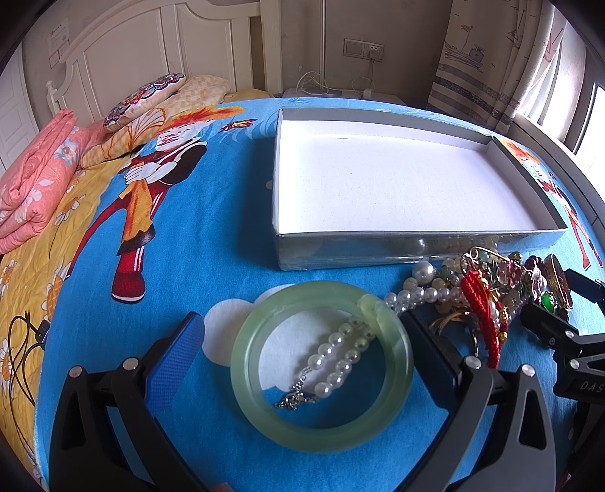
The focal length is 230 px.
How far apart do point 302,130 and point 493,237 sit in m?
0.20

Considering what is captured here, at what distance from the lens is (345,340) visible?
10.5 cm

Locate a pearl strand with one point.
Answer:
(343, 370)

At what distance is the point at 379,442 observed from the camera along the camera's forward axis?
0.250 feet

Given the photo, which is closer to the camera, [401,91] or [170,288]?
[170,288]

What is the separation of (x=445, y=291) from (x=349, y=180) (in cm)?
11.2

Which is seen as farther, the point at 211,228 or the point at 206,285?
the point at 211,228

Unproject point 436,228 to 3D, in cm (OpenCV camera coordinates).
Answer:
(9.6, -1.5, 14.7)

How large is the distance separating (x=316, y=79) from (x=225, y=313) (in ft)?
3.27

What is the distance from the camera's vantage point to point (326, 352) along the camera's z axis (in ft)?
0.33

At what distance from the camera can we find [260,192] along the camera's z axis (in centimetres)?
17.4

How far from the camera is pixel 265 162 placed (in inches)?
7.86

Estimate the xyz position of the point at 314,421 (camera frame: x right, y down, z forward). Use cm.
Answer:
(0.6, 7.9, 8.6)

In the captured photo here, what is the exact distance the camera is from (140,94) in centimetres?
52.7

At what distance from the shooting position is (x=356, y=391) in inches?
3.66

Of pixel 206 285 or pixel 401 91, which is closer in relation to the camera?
pixel 206 285

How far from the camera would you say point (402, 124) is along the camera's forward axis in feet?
0.72
